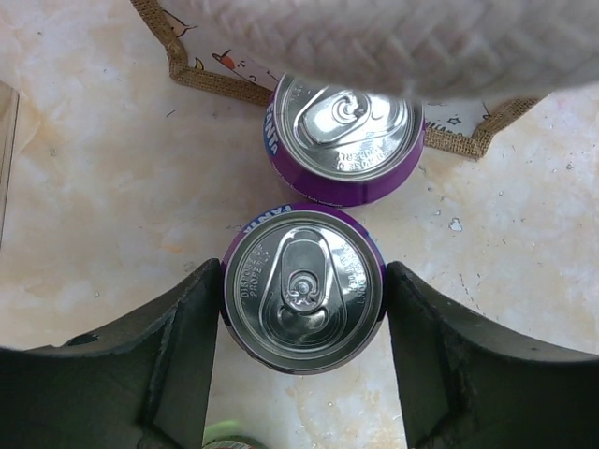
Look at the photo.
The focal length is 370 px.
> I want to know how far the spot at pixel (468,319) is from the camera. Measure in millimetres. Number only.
89
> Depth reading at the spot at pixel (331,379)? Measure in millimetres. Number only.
230
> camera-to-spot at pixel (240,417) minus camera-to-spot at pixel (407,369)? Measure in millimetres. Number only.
114
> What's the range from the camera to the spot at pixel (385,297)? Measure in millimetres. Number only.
132
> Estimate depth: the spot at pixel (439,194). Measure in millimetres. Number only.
245
